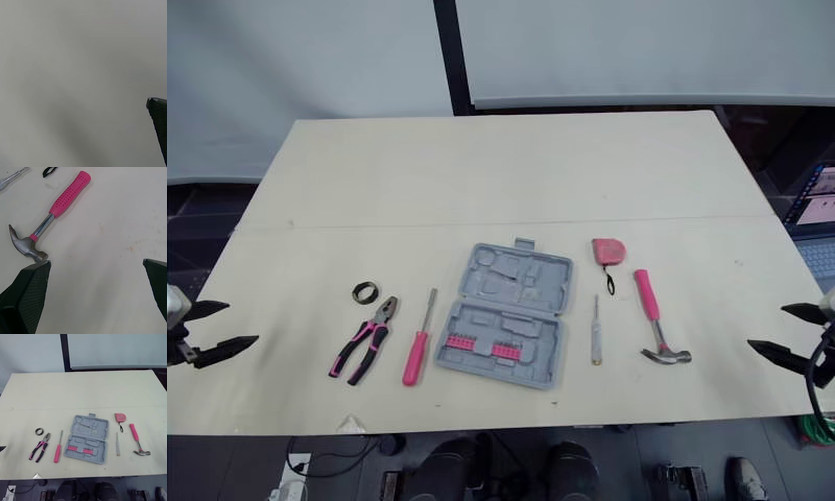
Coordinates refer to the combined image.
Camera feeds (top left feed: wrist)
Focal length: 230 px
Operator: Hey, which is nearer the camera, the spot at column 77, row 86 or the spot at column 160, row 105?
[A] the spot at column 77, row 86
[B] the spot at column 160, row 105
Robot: B
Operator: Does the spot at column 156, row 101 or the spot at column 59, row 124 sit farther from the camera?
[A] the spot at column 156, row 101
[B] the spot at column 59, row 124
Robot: B
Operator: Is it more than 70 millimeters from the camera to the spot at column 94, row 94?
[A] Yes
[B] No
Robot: A
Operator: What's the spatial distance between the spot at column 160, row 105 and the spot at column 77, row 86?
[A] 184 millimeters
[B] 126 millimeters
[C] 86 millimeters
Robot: C
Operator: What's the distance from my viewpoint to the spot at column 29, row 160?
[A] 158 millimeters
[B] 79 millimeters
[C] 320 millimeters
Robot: A
